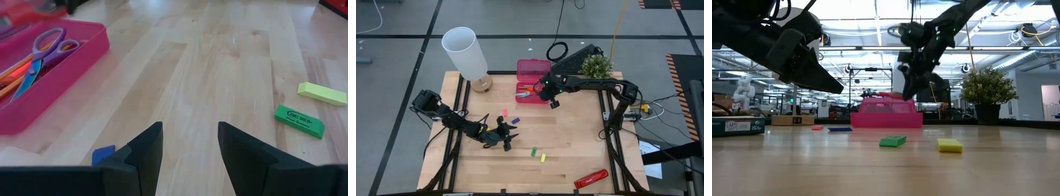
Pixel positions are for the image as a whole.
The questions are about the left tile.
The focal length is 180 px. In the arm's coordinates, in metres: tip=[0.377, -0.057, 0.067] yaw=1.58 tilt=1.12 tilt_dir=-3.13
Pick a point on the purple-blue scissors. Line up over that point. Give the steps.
Purple-blue scissors: at (39, 52)
Going straight down, the gripper lands at: (188, 176)
Gap right in the image ≈ -0.237 m
Gap up in the image ≈ 0.197 m
Image right, in the arm's axes = (cos(yaw), sin(yaw)) = (cos(1.58), sin(1.58)) = (-0.009, 1.000)
Image up, in the arm's axes = (-sin(yaw), cos(yaw)) = (-1.000, -0.009)
Move = gap right · image right + gap up · image up = -0.237 · (-0.009, 1.000) + 0.197 · (-1.000, -0.009) = (-0.195, -0.239) m
Goal = tip + move = (0.377, -0.057) + (-0.195, -0.239) = (0.182, -0.296) m
Length of the move = √((-0.195)² + (-0.239)²) = 0.308 m
Lined up before moving (within 0.02 m)? 0.308 ≥ 0.02, so no
